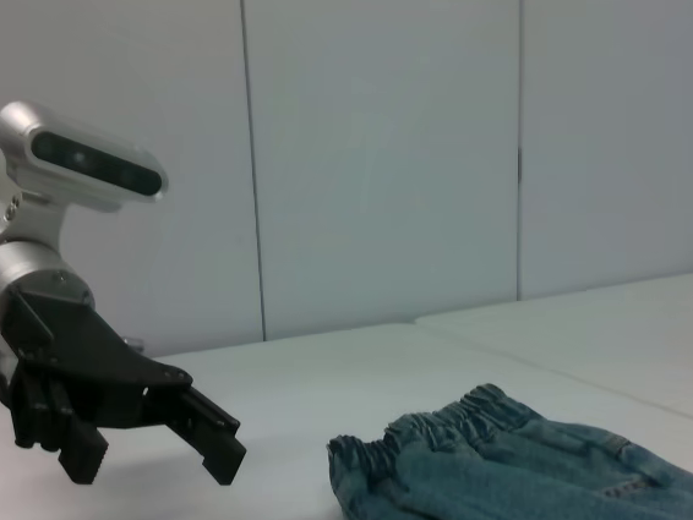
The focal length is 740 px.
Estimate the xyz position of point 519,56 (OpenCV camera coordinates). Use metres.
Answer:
(0.228, -0.267, 0.983)

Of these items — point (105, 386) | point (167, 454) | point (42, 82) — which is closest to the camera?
point (105, 386)

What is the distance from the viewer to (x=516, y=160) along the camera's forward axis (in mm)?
1009

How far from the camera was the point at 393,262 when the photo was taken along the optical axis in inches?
37.12

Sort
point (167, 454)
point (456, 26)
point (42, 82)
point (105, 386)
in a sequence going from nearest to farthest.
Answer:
point (105, 386) < point (167, 454) < point (42, 82) < point (456, 26)

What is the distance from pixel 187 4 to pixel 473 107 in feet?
1.249

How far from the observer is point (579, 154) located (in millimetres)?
1060

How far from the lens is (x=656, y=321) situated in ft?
2.989

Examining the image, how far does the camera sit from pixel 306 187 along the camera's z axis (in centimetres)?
87.1

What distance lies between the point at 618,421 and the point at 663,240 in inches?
26.32

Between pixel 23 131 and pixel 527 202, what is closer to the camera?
pixel 23 131

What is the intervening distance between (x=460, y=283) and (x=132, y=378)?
0.667 meters

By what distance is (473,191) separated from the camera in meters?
0.984

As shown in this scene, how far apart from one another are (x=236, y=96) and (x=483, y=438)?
1.598 feet

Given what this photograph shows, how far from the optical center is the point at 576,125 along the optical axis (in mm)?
1047

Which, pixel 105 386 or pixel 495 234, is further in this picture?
pixel 495 234

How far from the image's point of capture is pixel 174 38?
2.560ft

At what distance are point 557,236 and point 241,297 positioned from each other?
18.91 inches

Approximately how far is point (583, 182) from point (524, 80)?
0.183 metres

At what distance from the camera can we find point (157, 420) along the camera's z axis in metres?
0.402

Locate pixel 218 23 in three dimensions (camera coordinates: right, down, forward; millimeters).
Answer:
(-135, -250, 798)

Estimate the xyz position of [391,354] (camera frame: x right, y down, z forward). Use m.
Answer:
(0.049, 0.103, 0.805)

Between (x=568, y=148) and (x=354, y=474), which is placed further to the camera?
(x=568, y=148)
